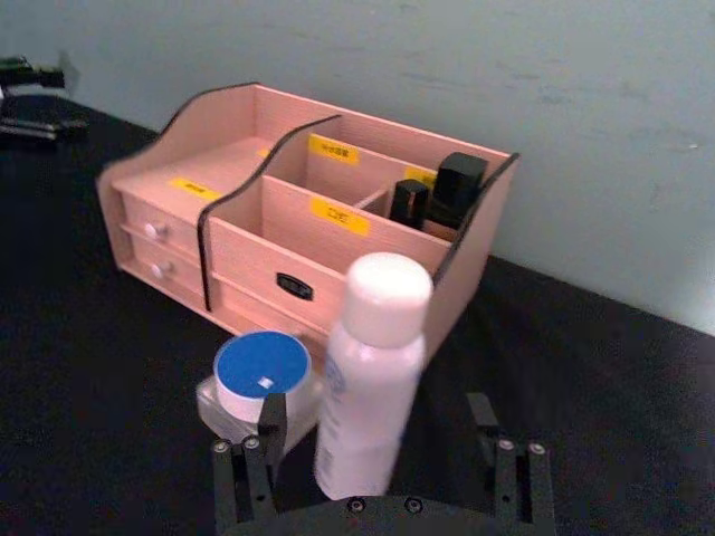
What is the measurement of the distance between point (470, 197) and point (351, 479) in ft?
0.61

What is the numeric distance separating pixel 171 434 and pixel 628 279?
431 mm

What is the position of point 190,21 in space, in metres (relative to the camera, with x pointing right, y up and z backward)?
(-0.213, 0.321, -0.567)

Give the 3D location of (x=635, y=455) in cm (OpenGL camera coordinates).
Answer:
(18.6, -12.4, -28.9)

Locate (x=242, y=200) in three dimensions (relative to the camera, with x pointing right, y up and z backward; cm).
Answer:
(-8.4, 5.1, -33.3)

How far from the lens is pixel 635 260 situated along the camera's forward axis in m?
0.43

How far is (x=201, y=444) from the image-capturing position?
0.871 feet

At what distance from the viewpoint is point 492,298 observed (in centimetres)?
41.6

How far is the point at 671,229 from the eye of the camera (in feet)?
1.30

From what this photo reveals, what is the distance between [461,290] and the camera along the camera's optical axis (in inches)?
13.70

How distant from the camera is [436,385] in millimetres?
321

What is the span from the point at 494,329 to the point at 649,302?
185 mm

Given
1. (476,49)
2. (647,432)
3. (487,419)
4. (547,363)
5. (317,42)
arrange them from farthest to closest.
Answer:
(317,42), (476,49), (547,363), (647,432), (487,419)

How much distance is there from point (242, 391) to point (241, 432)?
26 millimetres

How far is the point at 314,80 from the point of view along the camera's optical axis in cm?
51.5

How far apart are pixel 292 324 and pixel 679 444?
0.922ft

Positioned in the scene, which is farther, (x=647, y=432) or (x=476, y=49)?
(x=476, y=49)

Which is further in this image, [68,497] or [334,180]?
[334,180]

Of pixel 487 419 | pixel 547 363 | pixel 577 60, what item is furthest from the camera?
pixel 577 60

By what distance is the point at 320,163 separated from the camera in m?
0.38

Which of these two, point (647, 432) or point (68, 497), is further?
point (647, 432)

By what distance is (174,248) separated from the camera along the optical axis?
0.35m

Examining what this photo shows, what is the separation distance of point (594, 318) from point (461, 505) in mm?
240
